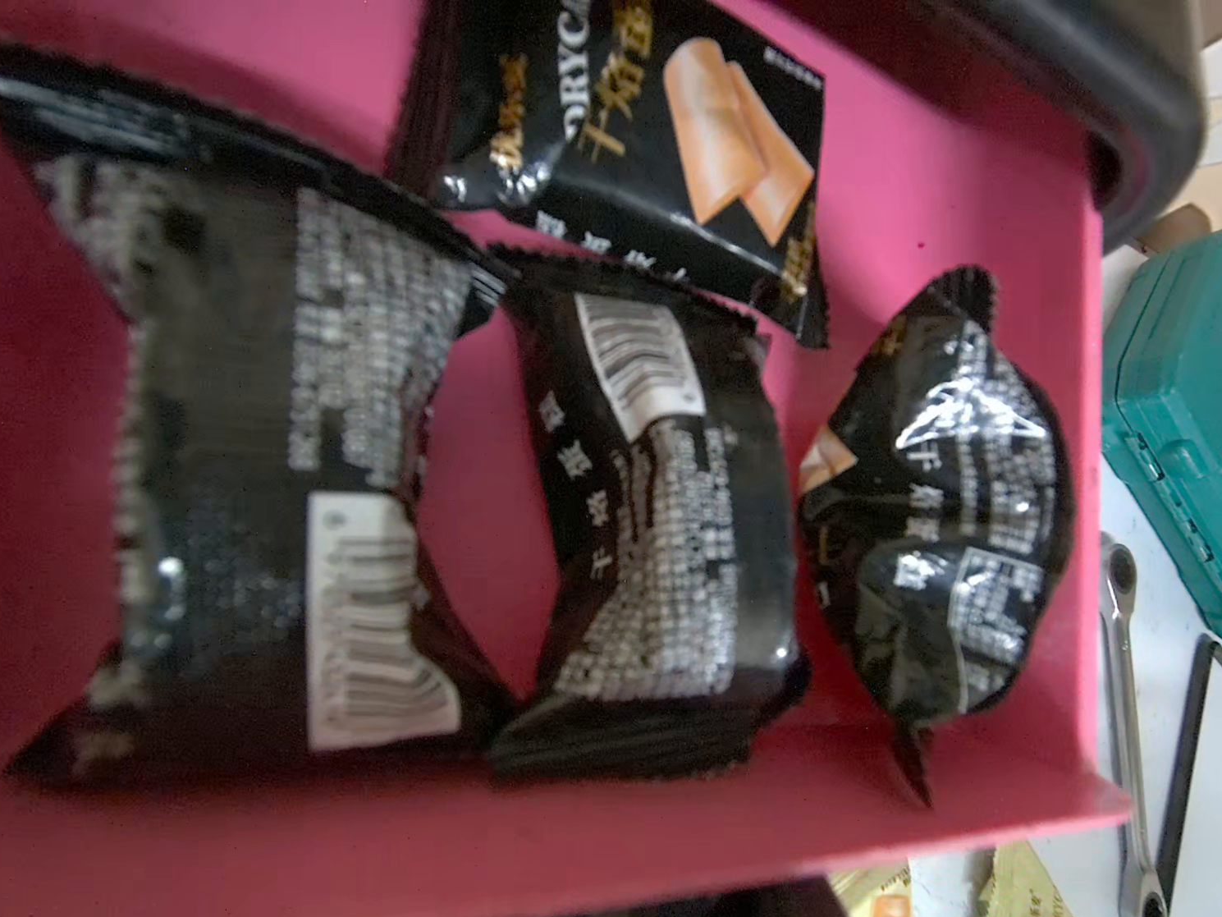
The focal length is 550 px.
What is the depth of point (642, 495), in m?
0.073
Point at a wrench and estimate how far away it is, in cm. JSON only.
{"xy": [1146, 914], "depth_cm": 34.8}
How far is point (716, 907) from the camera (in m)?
0.063
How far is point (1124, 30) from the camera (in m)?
0.083
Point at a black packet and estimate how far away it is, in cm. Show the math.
Pixel: (576, 107)
Opposite edges: (421, 46), (815, 196)
Size in pixels = √((815 − 421)² + (196 − 46)²) = 422 px
Actual size ≈ 6.9 cm
Distance = focal length × actual size ÷ size in pixels = 550 × 6.9 ÷ 422 = 9.0 cm
